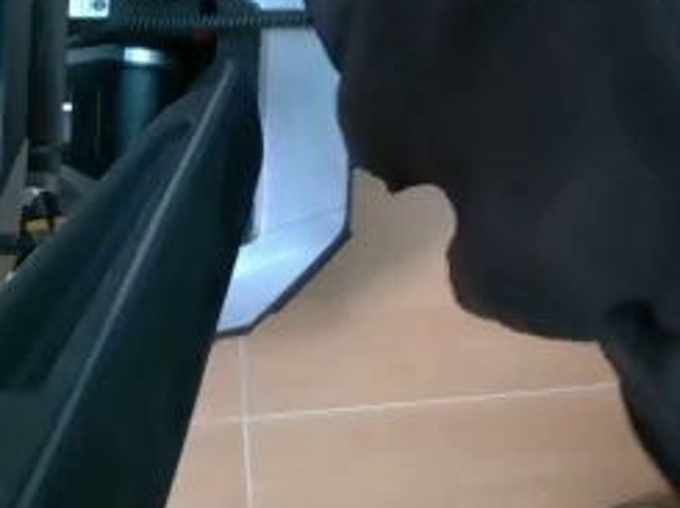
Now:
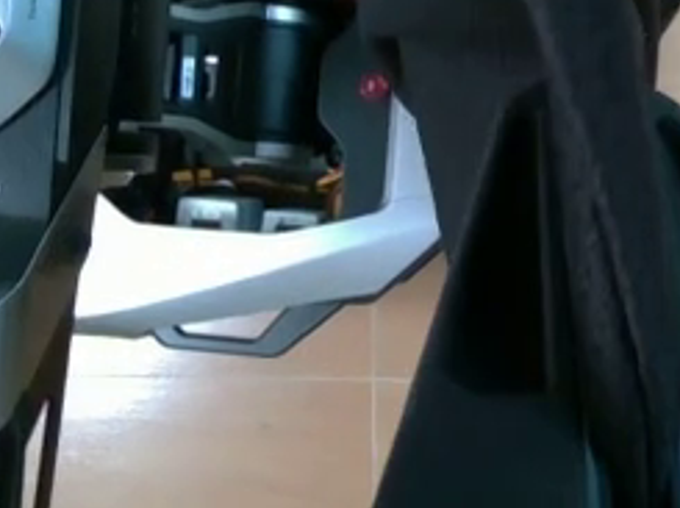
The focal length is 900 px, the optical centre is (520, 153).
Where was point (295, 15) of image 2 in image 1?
[152, 56]
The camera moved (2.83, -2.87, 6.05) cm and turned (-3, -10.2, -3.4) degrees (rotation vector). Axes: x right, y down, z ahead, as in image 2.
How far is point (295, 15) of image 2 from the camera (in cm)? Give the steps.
Same point in image 1: (152, 56)
Lens distortion: small
With the camera's turn undone = (152, 56) rotated by (3, 10.2, 3.4) degrees = (333, -2)
Parallax in x = 333 - 295 = 38 px
Pixels from centre = 333 - 520 = -187 px
Depth = (focal length · move right - pixels from centre · move ahead) / parallax = (900 · 2.83 - (-187) · 6.05) / 38 = (2547 - (-1131.35)) / 38 = 3678.35 / 38 = 96.8 cm
